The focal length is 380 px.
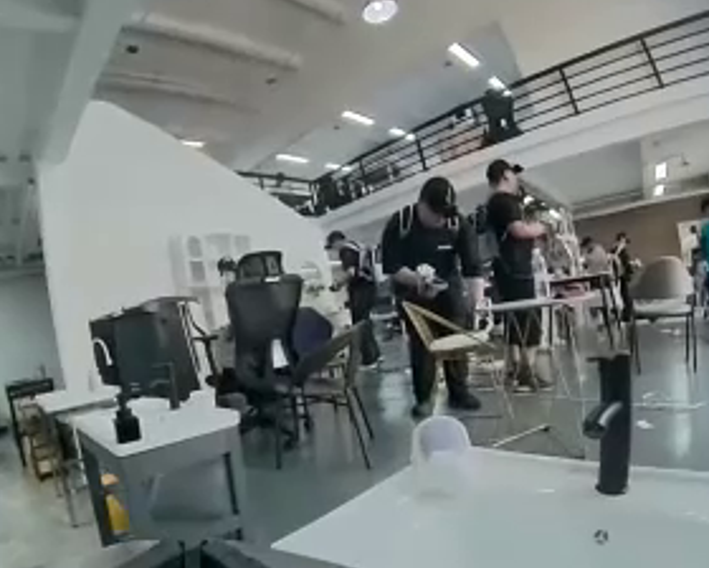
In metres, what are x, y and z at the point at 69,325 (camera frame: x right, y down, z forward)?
(-2.124, 0.260, 2.362)

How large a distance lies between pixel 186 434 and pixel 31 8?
2058 millimetres

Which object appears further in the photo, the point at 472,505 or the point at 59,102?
the point at 59,102

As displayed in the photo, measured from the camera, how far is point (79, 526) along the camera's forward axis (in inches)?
61.82

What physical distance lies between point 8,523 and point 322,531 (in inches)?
103.99

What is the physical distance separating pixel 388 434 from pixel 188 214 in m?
3.212

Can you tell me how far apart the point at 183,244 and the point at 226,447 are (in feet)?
10.851

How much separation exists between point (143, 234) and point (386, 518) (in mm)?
3778

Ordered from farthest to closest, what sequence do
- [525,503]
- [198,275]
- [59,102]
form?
[198,275]
[59,102]
[525,503]

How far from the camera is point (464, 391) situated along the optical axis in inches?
102.63

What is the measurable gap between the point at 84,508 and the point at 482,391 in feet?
9.616

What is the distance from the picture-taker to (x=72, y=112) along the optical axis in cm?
200.0

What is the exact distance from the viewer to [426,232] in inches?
94.16

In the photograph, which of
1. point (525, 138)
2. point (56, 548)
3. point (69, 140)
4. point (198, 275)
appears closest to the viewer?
point (56, 548)

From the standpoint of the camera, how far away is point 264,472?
5.693 feet

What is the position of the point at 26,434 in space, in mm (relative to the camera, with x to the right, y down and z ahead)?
(-2991, 1384, 2506)

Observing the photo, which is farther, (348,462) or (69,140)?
(69,140)

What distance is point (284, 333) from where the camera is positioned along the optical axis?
2226 millimetres

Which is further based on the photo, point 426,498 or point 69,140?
point 69,140

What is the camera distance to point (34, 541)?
1.328 metres

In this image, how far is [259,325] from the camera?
2113 millimetres

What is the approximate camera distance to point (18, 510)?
1.652m

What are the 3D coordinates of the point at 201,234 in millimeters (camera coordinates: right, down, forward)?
(-1669, -603, 4136)
